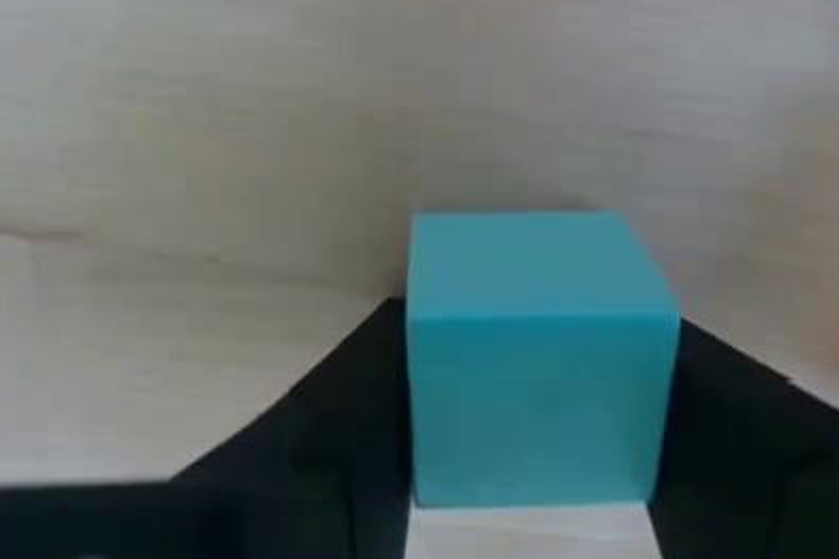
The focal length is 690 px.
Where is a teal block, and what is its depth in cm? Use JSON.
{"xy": [541, 304], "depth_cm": 7.9}
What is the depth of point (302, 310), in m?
0.108
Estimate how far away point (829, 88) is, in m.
0.098
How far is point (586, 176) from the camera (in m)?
0.102
